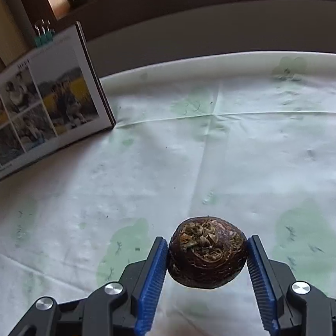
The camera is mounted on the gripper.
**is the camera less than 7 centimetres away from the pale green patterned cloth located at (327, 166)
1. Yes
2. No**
2

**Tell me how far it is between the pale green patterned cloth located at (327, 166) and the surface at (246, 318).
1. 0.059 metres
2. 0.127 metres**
2

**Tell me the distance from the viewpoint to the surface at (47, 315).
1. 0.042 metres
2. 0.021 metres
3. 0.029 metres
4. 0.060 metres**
4

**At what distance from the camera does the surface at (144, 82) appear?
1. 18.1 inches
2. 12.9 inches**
2

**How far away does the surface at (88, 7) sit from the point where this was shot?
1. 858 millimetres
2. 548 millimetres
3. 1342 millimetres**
2

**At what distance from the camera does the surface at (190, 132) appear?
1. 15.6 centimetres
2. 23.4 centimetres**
2

